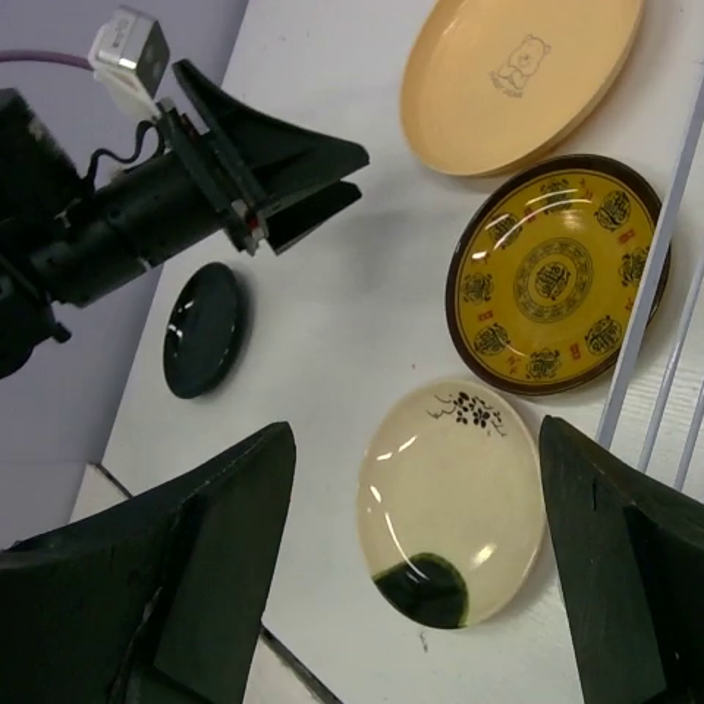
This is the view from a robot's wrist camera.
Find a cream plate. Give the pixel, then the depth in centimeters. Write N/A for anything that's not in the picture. (456, 506), 36.9 centimetres
